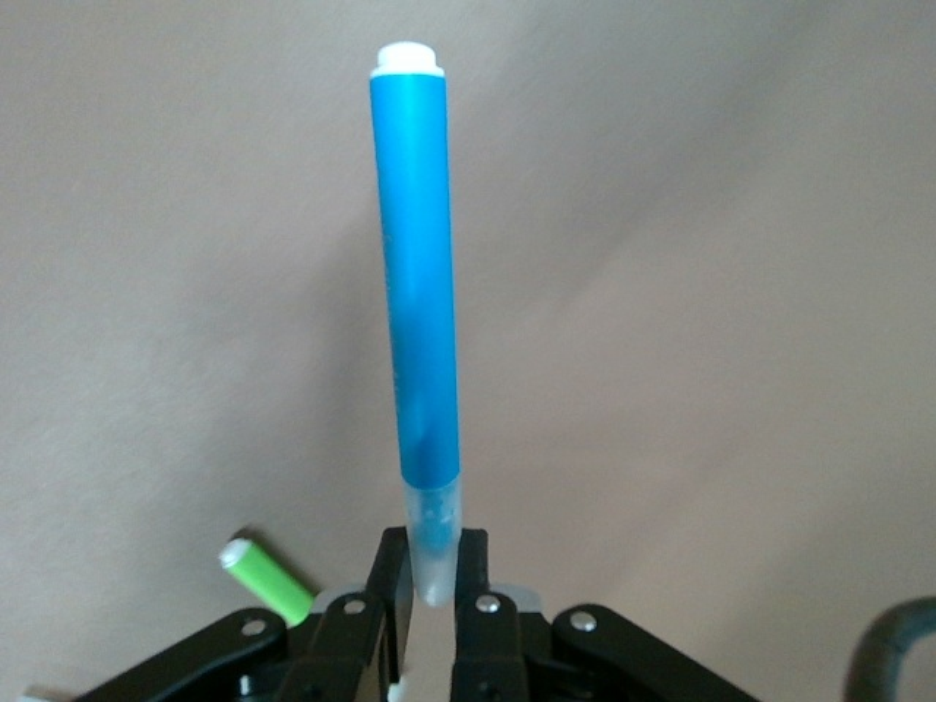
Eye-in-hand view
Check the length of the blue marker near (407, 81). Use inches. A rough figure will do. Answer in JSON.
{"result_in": 5}
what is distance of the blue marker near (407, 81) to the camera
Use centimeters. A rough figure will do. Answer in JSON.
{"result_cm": 10}
